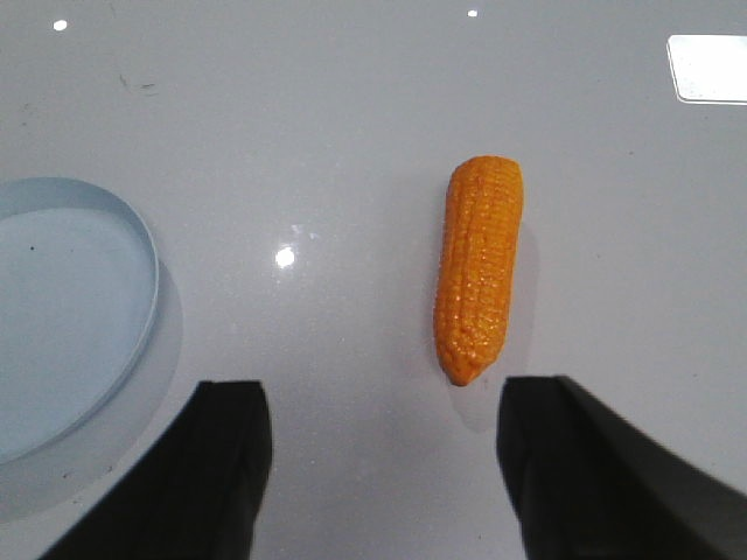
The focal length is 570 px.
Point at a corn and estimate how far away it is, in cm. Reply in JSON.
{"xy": [477, 267], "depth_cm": 29.9}
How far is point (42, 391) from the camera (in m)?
0.321
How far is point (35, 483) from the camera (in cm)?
29.8
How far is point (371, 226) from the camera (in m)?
0.363
